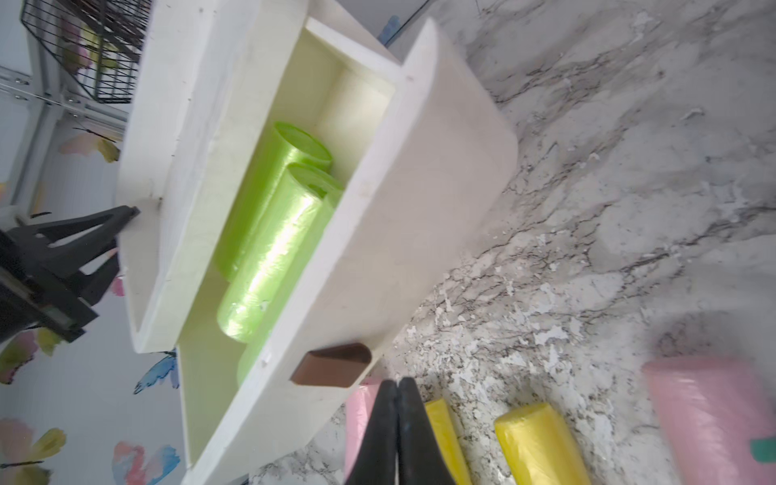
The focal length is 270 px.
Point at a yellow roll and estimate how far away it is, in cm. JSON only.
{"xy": [537, 441], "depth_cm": 20.6}
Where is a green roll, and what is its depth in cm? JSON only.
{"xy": [308, 192], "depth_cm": 16.0}
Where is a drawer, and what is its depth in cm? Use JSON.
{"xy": [410, 127], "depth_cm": 7.9}
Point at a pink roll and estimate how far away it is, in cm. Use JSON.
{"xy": [709, 428], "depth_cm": 15.0}
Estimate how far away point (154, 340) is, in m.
0.201
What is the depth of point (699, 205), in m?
0.193
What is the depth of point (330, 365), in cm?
13.0
